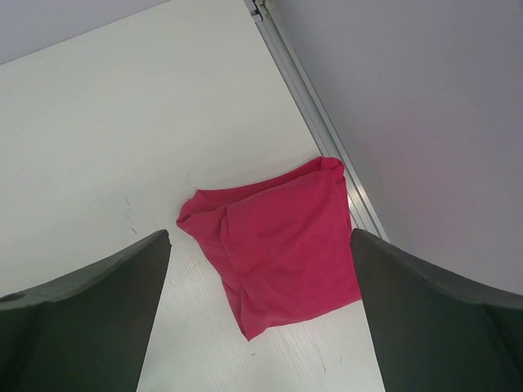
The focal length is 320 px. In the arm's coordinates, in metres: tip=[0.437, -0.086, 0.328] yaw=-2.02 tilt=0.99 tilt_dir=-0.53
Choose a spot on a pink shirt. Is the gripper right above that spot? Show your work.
Pink shirt: pixel (282, 253)
Going straight down, the gripper lands at: (238, 235)
Offset right in the picture: about 0.058 m
Offset up in the picture: about -0.023 m
Picture right, in the arm's axes = (cos(yaw), sin(yaw)) = (cos(-2.02), sin(-2.02)) = (-0.434, -0.901)
Picture up, in the arm's axes = (-sin(yaw), cos(yaw)) = (0.901, -0.434)
Move = offset right * picture right + offset up * picture up = 0.058 * (-0.434, -0.901) + (-0.023) * (0.901, -0.434) = (-0.046, -0.042) m
New position = tip + move = (0.437, -0.086) + (-0.046, -0.042) = (0.391, -0.128) m
Distance to move = sqrt((-0.046)^2 + (-0.042)^2) = 0.062 m
Lined up (within 0.02 m)? 0.062 >= 0.02, so no
